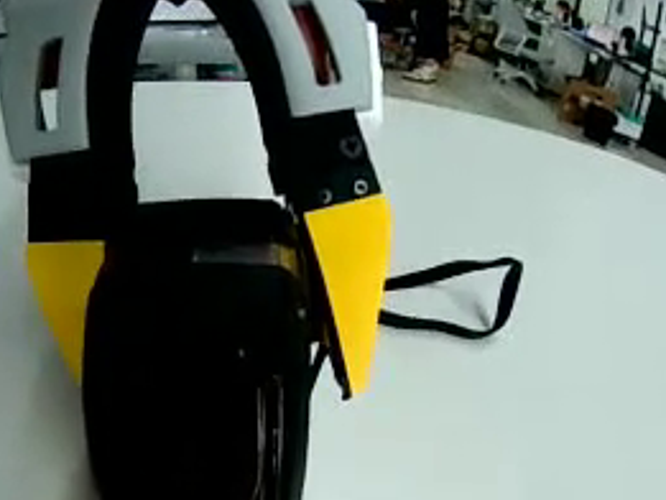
[INFO] farther target (the spot at pixel (x=348, y=230), the tape measure located at (x=195, y=411)): The spot at pixel (x=348, y=230).
[INFO] camera range to the spot at pixel (x=611, y=299): 29 centimeters.
[INFO] the tape measure located at (x=195, y=411) to the spot at pixel (x=348, y=230) straight line: 6 centimeters.
[INFO] the spot at pixel (x=299, y=355) depth from viewpoint: 10 centimeters.
[INFO] distant one of the spot at pixel (x=657, y=432), the spot at pixel (x=478, y=1): The spot at pixel (x=478, y=1).
